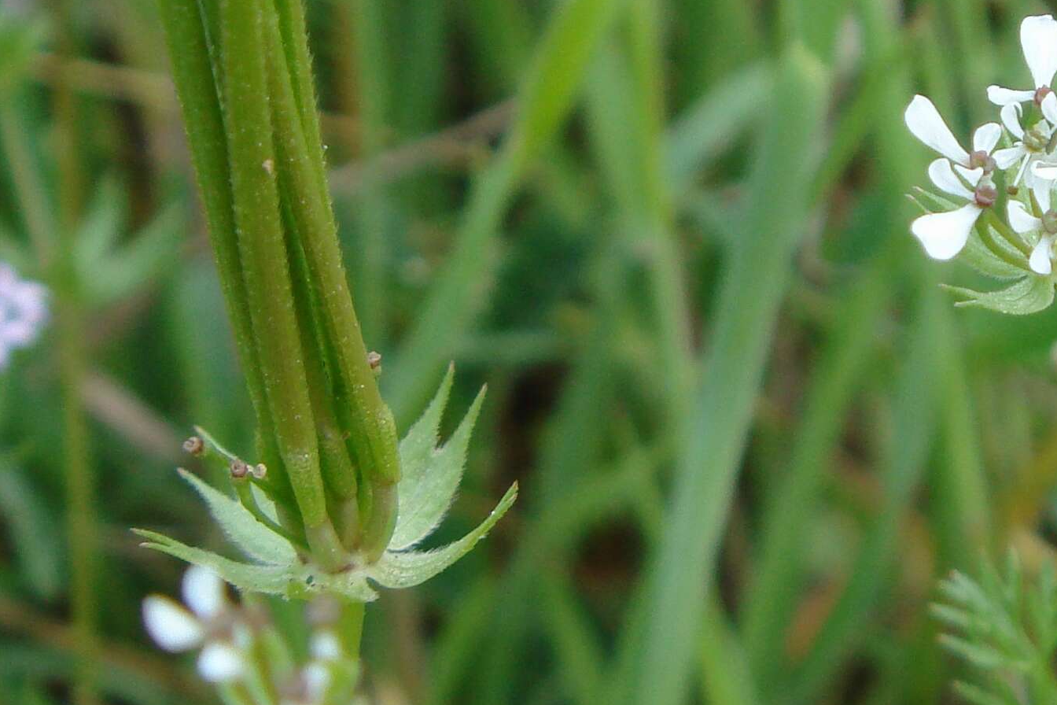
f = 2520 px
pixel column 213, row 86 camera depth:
0.129m
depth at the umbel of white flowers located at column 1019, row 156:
0.141m
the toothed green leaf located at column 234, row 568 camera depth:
0.134m
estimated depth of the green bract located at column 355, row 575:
0.137m
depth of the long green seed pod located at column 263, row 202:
0.128m
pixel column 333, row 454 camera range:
0.135m
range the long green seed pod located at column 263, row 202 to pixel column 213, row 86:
0.007m
